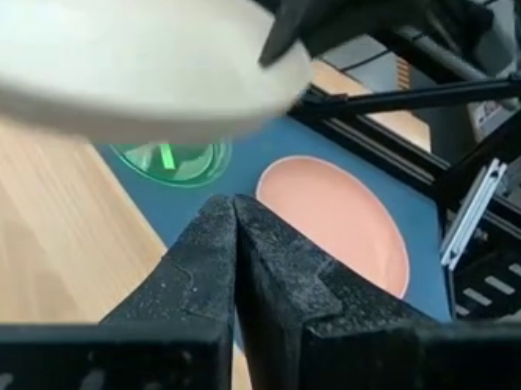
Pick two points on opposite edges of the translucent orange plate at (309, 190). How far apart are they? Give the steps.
Physical size ≈ 18.9 cm
Edges: (272, 163), (409, 266)
Size in the image = √((409 - 272)² + (266 - 163)²) = 171 px
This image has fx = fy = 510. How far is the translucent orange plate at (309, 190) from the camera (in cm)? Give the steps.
Distance = focal length · physical size / size in the image = 510 · 18.9 / 171 = 56.4 cm
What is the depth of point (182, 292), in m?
0.063
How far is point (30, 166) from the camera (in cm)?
42.5
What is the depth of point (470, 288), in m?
0.762
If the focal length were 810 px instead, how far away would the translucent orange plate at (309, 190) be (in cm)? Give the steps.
Distance = focal length · physical size / size in the image = 810 · 18.9 / 171 = 89.5 cm
